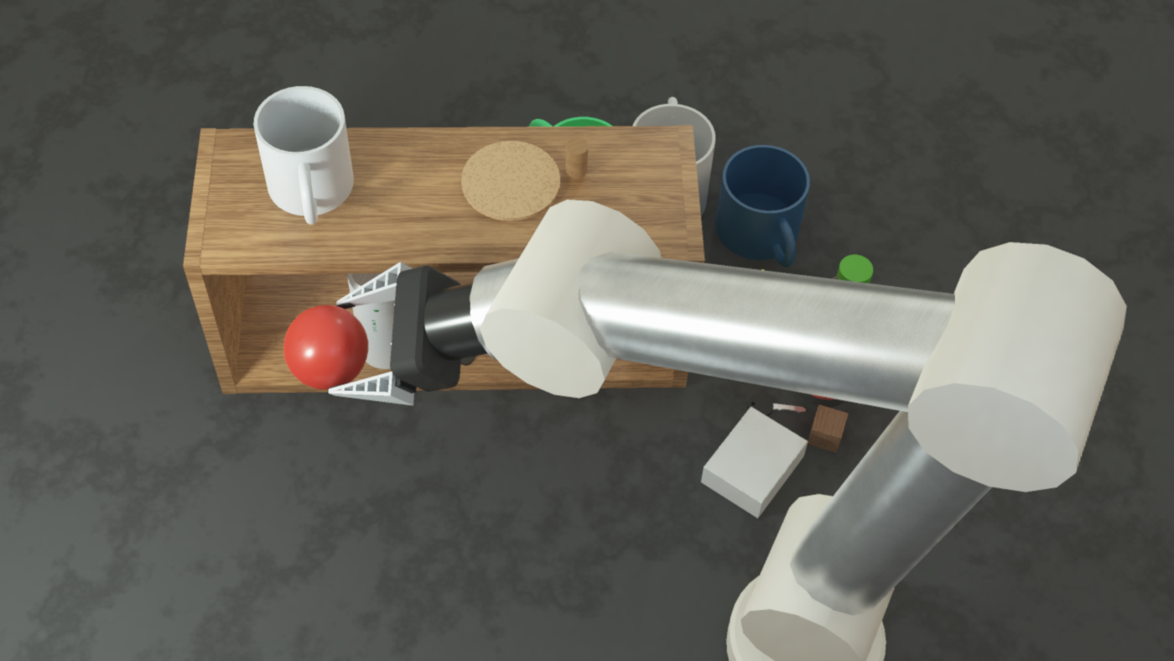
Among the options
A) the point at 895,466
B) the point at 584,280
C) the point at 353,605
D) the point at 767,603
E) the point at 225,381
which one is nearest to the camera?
the point at 895,466

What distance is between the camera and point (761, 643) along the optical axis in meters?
1.338

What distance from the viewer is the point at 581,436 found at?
5.122 feet

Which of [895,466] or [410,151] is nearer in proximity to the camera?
[895,466]

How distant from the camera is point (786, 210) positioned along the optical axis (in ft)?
5.310

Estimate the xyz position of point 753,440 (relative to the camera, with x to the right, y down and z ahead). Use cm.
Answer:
(15.7, 10.4, 152.7)

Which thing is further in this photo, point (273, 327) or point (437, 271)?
point (273, 327)

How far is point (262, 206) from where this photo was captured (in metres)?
1.437

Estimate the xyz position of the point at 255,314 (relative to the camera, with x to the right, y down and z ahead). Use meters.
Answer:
(-0.331, -0.016, 1.612)

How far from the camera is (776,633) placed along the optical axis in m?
1.311

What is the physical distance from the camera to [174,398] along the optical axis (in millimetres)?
1572

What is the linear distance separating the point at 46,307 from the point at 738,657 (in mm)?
774

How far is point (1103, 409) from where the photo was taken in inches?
62.74

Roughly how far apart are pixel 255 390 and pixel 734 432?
0.466 m

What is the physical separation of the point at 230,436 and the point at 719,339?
24.64 inches

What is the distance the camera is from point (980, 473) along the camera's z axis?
1.004m

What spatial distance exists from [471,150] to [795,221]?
364 millimetres

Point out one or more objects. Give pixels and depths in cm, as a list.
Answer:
- cylinder [576, 158]: 144.0 cm
- mug [762, 190]: 172.2 cm
